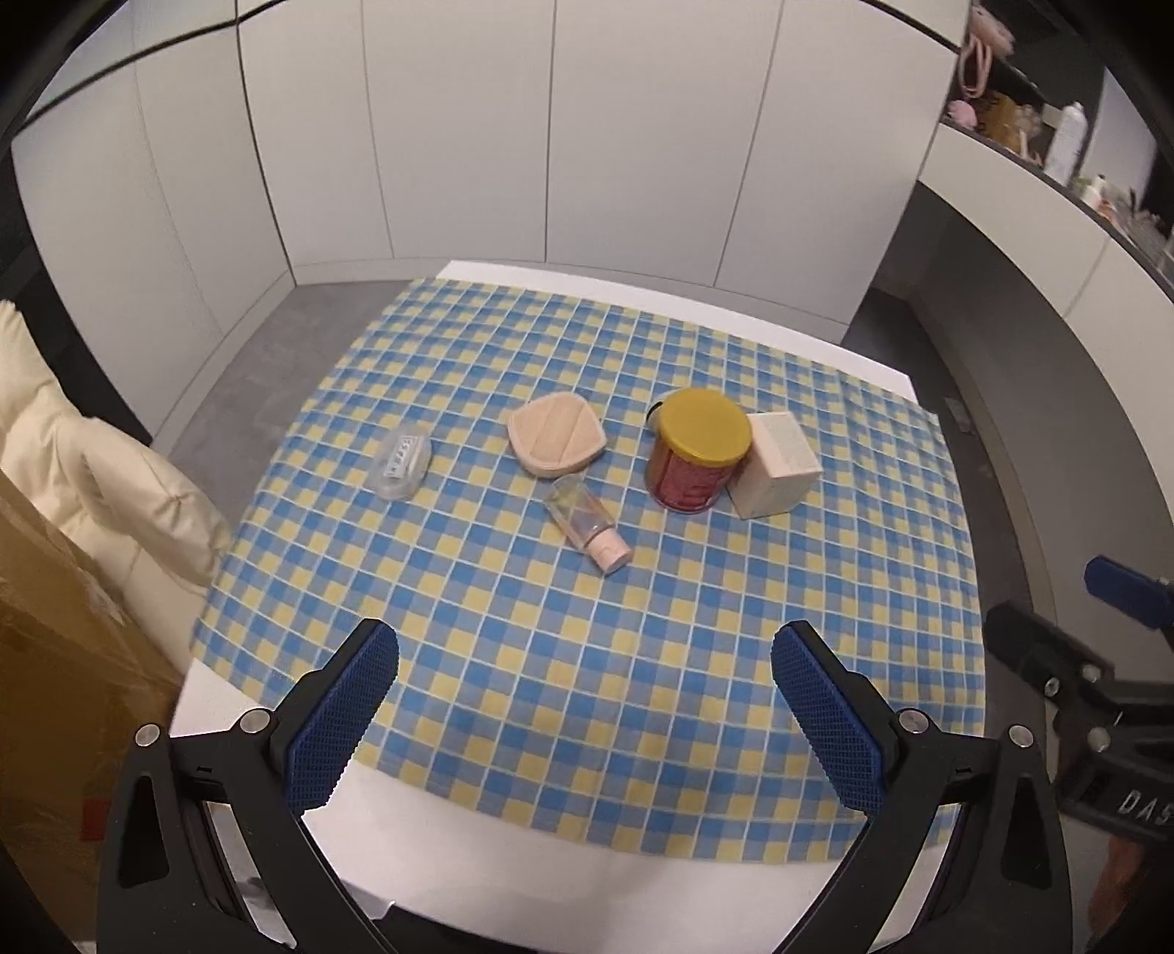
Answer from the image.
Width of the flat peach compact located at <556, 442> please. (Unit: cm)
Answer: 6.4 cm.
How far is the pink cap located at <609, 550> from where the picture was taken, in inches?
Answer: 9.8 in.
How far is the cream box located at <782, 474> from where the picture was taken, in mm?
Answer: 249 mm.
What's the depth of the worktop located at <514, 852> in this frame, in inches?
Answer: 6.9 in.
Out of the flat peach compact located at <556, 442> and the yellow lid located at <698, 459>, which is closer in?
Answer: The yellow lid.
